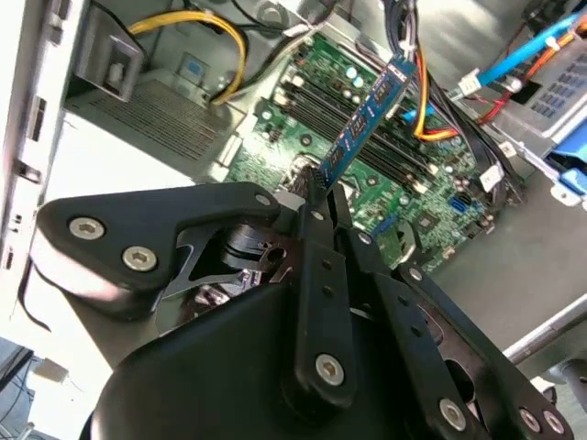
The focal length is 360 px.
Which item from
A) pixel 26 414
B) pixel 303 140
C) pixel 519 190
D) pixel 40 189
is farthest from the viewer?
pixel 26 414

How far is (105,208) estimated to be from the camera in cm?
8.1

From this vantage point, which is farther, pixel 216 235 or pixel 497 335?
pixel 497 335

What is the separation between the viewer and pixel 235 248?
114 millimetres

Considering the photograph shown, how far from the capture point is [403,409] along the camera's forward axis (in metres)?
0.071

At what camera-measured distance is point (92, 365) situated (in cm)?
6.7

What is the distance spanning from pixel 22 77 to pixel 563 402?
2.155 feet

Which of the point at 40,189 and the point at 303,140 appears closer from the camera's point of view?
the point at 40,189

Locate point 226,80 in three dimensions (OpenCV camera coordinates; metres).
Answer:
(-0.060, -0.125, 0.330)

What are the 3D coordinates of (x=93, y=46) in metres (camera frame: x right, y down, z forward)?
(-0.100, -0.086, 0.181)

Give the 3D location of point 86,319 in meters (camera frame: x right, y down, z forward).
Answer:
(-0.039, 0.019, 0.068)

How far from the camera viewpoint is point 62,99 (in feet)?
0.626

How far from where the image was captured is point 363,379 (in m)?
0.076

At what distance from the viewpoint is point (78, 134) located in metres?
0.205

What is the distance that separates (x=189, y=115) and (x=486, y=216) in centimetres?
28.8

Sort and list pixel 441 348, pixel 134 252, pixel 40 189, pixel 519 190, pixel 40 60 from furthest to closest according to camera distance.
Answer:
1. pixel 519 190
2. pixel 40 189
3. pixel 40 60
4. pixel 441 348
5. pixel 134 252

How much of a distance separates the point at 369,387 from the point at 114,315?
2.09 inches

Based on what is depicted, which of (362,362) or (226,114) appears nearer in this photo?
(362,362)

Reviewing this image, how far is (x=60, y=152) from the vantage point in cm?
21.1

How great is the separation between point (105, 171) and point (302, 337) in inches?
7.58

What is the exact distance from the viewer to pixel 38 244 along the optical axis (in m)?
0.069

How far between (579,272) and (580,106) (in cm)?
12.8

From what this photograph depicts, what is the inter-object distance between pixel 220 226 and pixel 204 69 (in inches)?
10.69
